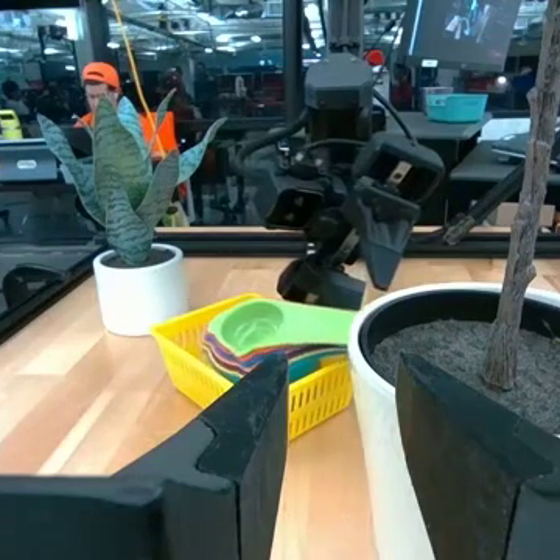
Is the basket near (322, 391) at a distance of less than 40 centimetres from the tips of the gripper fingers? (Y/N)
Y.
